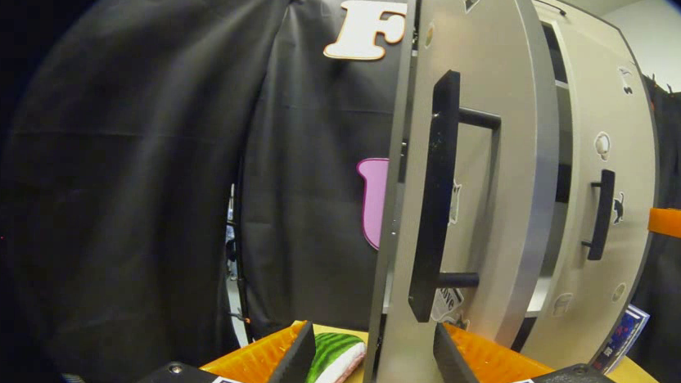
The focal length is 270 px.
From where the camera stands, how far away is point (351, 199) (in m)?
0.677

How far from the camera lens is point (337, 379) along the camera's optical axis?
0.416m

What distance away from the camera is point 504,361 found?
0.071 m

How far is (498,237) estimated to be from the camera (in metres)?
0.107

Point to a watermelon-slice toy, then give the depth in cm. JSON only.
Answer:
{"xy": [331, 365], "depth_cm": 42.5}

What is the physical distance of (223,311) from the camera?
60.2cm

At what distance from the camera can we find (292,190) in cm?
68.5

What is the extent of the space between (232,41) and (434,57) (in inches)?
19.86

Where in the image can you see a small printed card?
(622, 335)

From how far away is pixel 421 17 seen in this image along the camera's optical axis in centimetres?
30.0

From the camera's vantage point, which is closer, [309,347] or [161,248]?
[309,347]

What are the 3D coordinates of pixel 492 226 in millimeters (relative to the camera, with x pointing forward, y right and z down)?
(115, 76, 19)

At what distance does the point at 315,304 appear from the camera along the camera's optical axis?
715mm

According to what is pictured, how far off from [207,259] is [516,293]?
592mm

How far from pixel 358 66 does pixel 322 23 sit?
0.251 m

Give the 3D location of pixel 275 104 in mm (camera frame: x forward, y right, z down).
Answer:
(652, -179, -264)

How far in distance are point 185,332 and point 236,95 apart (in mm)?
625

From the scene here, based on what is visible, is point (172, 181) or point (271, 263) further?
point (271, 263)

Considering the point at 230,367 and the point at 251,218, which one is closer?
the point at 230,367
